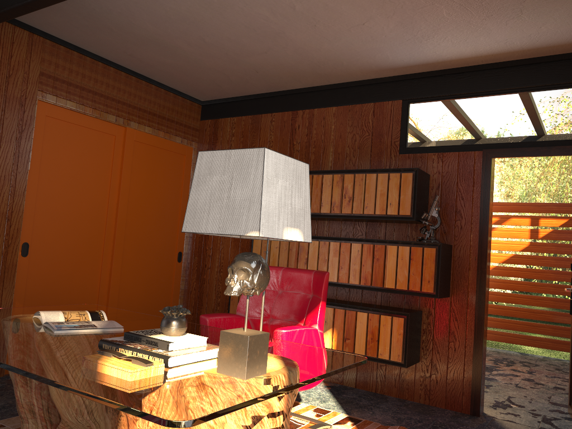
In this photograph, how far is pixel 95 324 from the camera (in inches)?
89.8

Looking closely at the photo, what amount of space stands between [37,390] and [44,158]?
2.22 m

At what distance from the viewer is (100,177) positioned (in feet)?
14.1

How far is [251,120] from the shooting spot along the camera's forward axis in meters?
4.90

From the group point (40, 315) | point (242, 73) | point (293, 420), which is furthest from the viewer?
point (242, 73)

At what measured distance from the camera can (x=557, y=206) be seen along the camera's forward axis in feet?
20.5

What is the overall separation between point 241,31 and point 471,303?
101 inches

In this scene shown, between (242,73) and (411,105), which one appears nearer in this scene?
(411,105)

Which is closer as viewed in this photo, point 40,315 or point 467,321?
point 40,315

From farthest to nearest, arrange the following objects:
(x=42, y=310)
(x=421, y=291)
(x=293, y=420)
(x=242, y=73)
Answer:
(x=242, y=73), (x=421, y=291), (x=293, y=420), (x=42, y=310)

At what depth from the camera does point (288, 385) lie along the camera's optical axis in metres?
1.57

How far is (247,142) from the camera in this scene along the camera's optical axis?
4891 millimetres

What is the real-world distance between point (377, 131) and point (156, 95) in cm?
214

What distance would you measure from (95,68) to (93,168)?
839mm

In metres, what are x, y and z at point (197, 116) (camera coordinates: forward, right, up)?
(5.23, -0.93, 1.03)

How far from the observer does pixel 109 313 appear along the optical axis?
279cm

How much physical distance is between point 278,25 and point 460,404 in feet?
9.74

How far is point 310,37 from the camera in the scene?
3500 millimetres

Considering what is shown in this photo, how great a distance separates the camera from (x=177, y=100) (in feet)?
16.3

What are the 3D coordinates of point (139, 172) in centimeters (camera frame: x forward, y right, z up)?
(463, -136, 39)

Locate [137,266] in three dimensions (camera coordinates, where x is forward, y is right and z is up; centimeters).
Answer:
(463, -139, -48)

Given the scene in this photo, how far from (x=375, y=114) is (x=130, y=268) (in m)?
2.59

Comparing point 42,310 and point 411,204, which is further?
point 411,204
